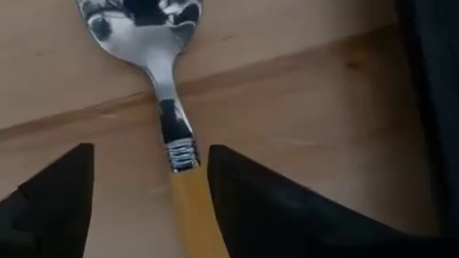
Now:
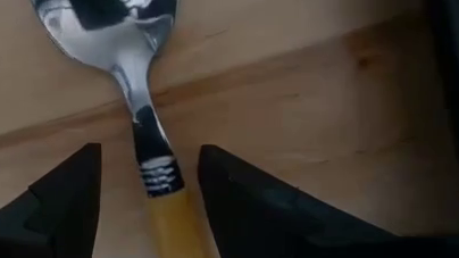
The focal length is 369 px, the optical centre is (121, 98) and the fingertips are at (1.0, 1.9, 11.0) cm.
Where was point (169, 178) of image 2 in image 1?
[190, 155]
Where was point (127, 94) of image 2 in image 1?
[156, 86]
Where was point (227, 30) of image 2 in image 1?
[240, 34]
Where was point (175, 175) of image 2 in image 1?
[194, 154]
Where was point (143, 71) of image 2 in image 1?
[169, 66]
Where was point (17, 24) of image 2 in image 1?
[62, 23]
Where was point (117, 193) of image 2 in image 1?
[145, 170]
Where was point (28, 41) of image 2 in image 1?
[72, 38]
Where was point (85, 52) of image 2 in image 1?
[121, 49]
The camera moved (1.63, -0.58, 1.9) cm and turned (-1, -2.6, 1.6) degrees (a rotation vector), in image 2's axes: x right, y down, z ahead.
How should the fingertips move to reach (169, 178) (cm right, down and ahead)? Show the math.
In image 1: (190, 155)
Lens distortion: small
With the camera's turn undone = (190, 155) rotated by (1, 2.6, -1.6) degrees = (209, 147)
Shift in x = 209 - 169 = 40 px
Pixels from centre = 209 - 121 = 88 px
Depth = (focal length * move right - pixels from centre * move ahead) / shift = (369 * 1.63 - 88 * 1.9) / 40 = (601.47 - 167.2) / 40 = 434.27 / 40 = 10.9 cm
Right of the camera = (x - centre x) * depth / focal length = (169 - 121) * 10.9 / 369 = 1.4 cm
Down from the camera = (y - centre y) * depth / focal length = (178 - 98) * 10.9 / 369 = 2.4 cm
From the fingertips = (right, down, depth) - fingertips = (1.4, 2.4, 10.9) - (1.0, 1.9, 11.0) = (0.4, 0.5, -0.1) cm
Would the fingertips close on that exact spot? yes
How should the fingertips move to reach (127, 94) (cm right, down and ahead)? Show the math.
In image 1: (156, 86)
Lens distortion: small
With the camera's turn undone = (156, 86) rotated by (1, 2.6, -1.6) degrees = (173, 78)
Shift in x = 173 - 127 = 46 px
Pixels from centre = 173 - 121 = 52 px
Depth = (focal length * move right - pixels from centre * move ahead) / shift = (369 * 1.63 - 52 * 1.9) / 46 = (601.47 - 98.8) / 46 = 502.67 / 46 = 10.9 cm
Right of the camera = (x - centre x) * depth / focal length = (127 - 121) * 10.9 / 369 = 0.2 cm
Down from the camera = (y - centre y) * depth / focal length = (94 - 98) * 10.9 / 369 = -0.1 cm
From the fingertips = (right, down, depth) - fingertips = (0.2, -0.1, 10.9) - (1.0, 1.9, 11.0) = (-0.8, -2.0, -0.1) cm
Would the fingertips close on that exact spot? no
